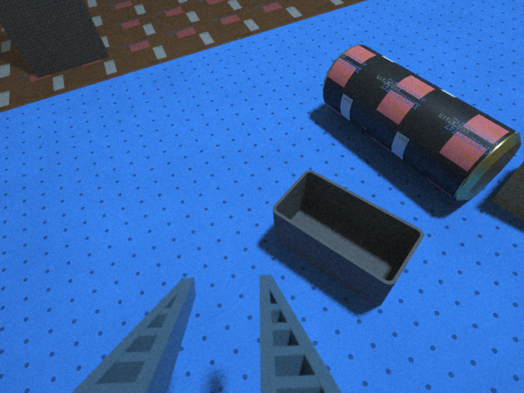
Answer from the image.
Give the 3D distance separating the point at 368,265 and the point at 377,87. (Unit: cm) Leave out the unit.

12

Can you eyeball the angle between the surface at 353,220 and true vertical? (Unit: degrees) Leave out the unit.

0

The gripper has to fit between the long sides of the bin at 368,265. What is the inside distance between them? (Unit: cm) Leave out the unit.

4

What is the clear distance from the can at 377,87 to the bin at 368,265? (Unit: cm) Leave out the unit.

5

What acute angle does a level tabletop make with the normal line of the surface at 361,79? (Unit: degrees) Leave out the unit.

53

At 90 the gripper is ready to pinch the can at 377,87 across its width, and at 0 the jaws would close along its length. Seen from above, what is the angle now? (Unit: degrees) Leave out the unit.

56

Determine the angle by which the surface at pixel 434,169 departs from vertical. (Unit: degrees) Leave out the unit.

1

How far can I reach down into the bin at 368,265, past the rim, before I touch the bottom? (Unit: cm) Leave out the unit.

3

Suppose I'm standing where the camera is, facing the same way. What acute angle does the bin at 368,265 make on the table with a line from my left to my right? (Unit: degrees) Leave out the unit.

39

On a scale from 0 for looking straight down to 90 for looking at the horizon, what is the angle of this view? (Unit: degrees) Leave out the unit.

36

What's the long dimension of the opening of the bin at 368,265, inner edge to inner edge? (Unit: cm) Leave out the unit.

7

